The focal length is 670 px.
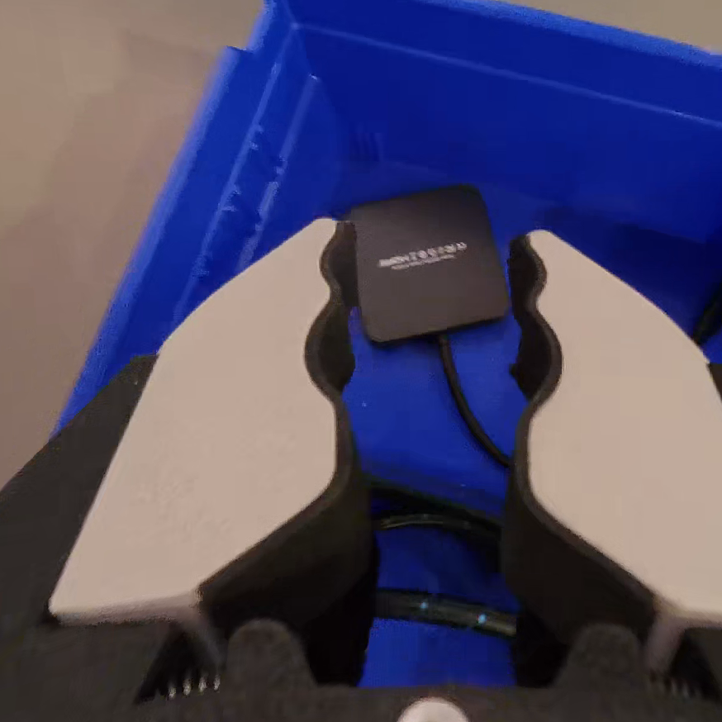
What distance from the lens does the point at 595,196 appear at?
0.260m

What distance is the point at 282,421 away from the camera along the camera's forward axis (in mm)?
84

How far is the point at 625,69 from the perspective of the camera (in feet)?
0.626

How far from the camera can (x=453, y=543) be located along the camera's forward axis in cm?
26.3

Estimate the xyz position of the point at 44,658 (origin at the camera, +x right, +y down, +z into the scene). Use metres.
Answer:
(-0.027, 0.025, 0.065)

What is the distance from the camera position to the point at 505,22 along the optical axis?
0.626 feet

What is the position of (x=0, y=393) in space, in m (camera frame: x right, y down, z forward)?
(-0.149, 0.010, 0.304)

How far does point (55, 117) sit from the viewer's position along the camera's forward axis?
1.063ft

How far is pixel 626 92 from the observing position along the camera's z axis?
7.85 inches

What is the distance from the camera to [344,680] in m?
0.256

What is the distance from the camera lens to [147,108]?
0.318 metres
